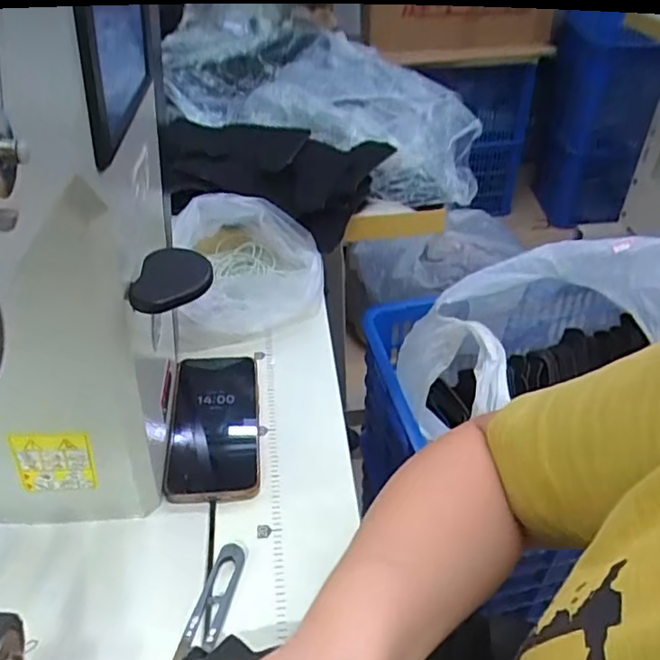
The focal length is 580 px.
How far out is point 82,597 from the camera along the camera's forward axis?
0.398m

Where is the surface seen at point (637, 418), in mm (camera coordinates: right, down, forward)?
(137, 40, 261)

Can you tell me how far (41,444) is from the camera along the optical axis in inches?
14.97

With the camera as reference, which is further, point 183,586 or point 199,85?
point 199,85

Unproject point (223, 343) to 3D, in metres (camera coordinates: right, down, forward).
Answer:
(-0.108, 0.014, 0.592)

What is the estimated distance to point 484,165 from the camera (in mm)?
1985

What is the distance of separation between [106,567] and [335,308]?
2.810 feet

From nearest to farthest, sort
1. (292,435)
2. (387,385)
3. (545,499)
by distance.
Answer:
(545,499), (292,435), (387,385)

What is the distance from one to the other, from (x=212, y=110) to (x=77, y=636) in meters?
0.717

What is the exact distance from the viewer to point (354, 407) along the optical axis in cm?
133.4

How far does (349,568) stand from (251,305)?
1.235 feet

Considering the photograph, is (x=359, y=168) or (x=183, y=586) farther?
(x=359, y=168)

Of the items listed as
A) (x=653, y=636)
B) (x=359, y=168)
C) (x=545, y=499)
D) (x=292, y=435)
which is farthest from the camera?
(x=359, y=168)

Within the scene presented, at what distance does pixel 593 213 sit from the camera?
90.86 inches

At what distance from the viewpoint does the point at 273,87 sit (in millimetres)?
795

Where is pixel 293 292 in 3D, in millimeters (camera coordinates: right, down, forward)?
(-39, -40, 630)

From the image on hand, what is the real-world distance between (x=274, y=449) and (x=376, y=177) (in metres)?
0.389

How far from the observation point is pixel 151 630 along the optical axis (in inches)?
15.32

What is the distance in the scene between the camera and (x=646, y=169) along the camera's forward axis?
167.7 centimetres

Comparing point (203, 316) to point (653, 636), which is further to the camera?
point (203, 316)

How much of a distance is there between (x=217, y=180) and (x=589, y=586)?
0.618m

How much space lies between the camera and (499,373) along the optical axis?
0.587 m

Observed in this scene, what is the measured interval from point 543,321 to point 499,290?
167mm
